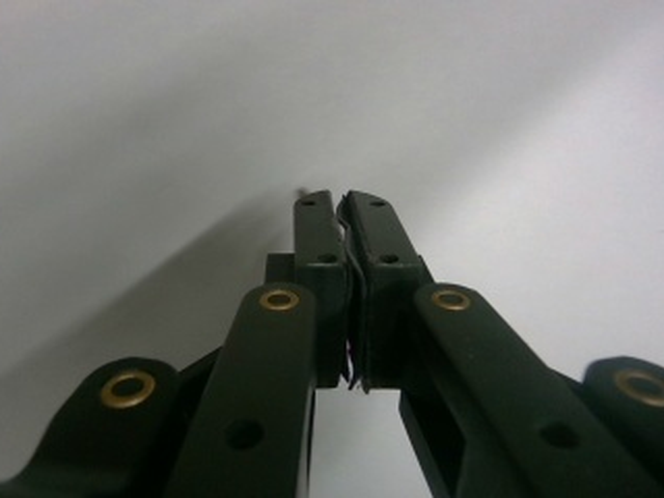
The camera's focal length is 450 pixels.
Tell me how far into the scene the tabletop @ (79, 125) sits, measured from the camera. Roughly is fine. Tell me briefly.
The range from the camera to the tabletop @ (79, 125) is 12 centimeters.
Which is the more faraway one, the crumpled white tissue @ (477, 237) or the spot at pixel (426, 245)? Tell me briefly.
I'd need a view that shows the crumpled white tissue, and this one doesn't.
